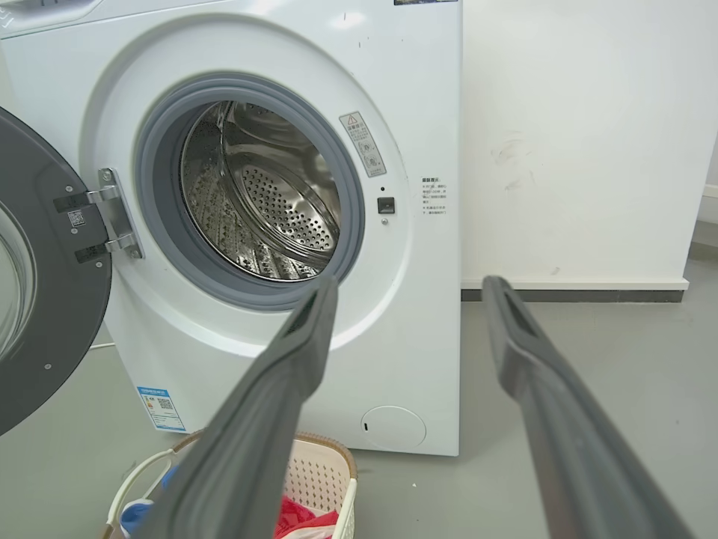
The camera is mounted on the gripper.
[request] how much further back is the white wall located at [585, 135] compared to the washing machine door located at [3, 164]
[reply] 39.9 centimetres
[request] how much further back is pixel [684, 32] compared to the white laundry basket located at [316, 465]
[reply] 13.4 centimetres
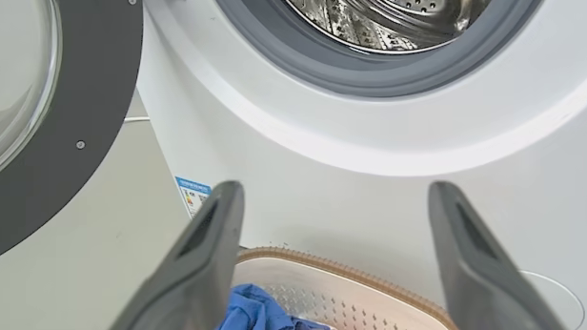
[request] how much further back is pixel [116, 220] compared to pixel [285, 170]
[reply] 33.3 centimetres
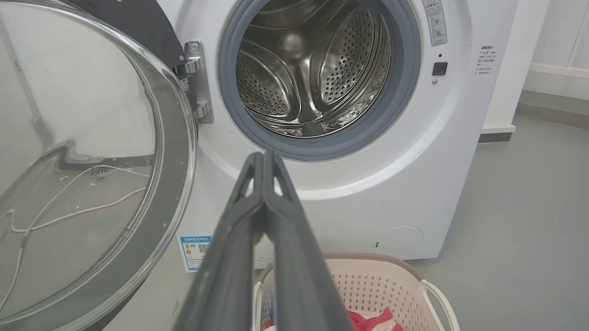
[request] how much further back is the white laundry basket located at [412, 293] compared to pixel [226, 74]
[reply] 8.5 centimetres
